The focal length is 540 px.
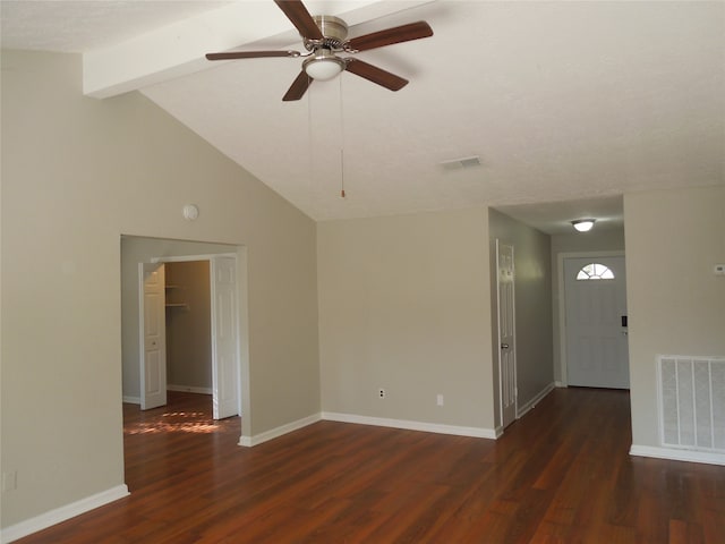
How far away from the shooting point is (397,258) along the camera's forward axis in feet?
20.1

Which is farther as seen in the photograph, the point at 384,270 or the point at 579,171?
the point at 384,270

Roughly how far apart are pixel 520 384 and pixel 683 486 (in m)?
2.55

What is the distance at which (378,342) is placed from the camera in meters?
6.22

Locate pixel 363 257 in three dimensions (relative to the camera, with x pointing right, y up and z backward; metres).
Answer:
(0.01, 0.17, -6.33)

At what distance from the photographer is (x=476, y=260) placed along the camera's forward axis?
5.68 m

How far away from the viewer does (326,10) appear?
102 inches

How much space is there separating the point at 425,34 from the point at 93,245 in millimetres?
2905

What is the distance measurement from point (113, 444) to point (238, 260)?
2.11 meters

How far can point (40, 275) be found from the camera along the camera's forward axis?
3.61 meters

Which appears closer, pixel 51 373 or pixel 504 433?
pixel 51 373

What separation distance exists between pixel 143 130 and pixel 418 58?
2.34 m

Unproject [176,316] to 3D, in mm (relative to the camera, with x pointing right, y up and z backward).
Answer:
(-3004, -721, -8695)

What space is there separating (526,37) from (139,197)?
121 inches

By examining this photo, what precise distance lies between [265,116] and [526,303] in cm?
431

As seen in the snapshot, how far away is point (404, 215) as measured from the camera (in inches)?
240

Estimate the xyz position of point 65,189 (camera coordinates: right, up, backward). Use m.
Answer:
(-2.09, 0.58, -3.80)

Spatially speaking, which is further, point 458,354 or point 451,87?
point 458,354

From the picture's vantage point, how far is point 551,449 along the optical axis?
5.15 metres

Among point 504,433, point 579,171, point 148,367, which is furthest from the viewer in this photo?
point 148,367

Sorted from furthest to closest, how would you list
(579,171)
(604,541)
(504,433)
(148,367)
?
(148,367) > (504,433) > (579,171) > (604,541)

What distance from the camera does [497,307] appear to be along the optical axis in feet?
19.2

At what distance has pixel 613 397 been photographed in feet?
24.6
